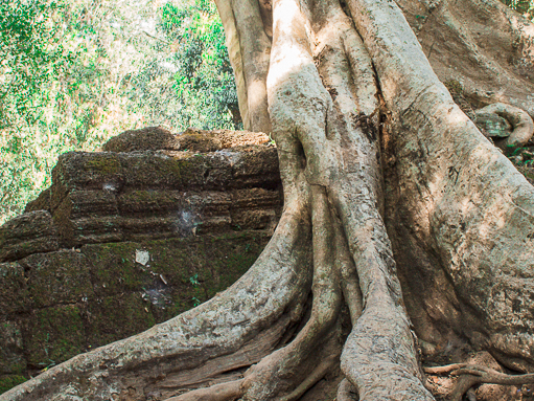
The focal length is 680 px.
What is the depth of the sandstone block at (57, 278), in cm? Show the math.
Opposite edges: (27, 284), (89, 272)
True span: about 32.1 cm
Span in pixels = sqrt((89 - 27)^2 + (284 - 272)^2) = 63 px
Distance from the camera = focal length * true span / span in pixels = 680 * 32.1 / 63 = 346.5 cm
